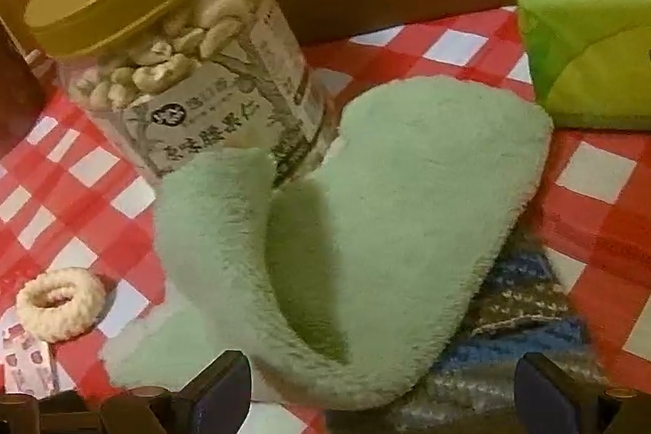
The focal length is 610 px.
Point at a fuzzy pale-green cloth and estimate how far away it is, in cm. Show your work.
Pixel: (345, 277)
Endpoints: (159, 186), (475, 292)
Size in the image = sqrt((475 - 159)**2 + (292 - 186)**2) = 333 px
Actual size ~ 10.7 cm
Depth = focal length * actual size / size in the image = 610 * 10.7 / 333 = 19.6 cm
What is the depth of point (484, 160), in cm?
23.3
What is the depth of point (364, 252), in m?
0.214
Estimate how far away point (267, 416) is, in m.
0.221
